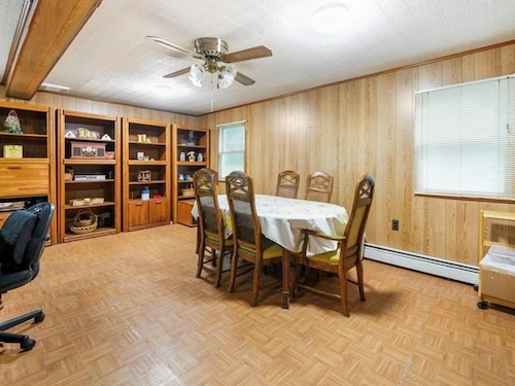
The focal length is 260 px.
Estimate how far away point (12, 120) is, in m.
3.66
